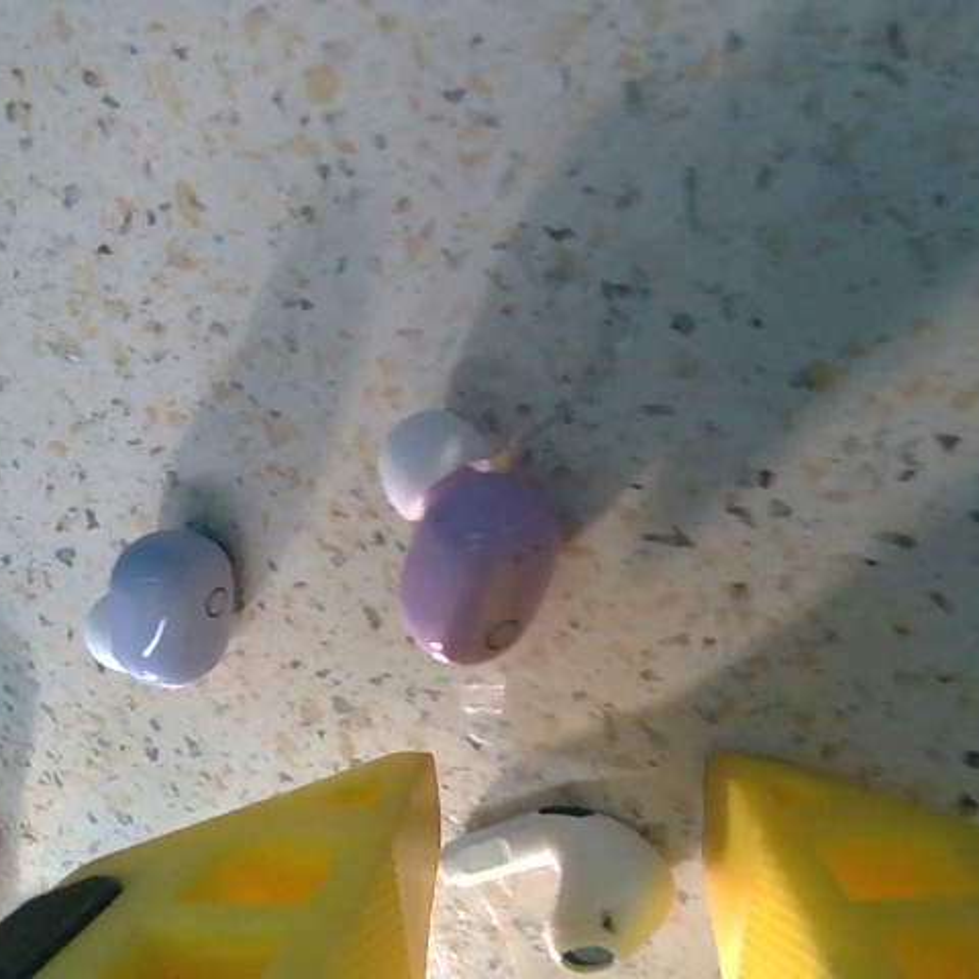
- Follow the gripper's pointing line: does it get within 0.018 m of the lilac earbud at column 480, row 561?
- No
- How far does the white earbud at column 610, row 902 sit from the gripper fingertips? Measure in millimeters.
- Around 12 mm, I'd say.
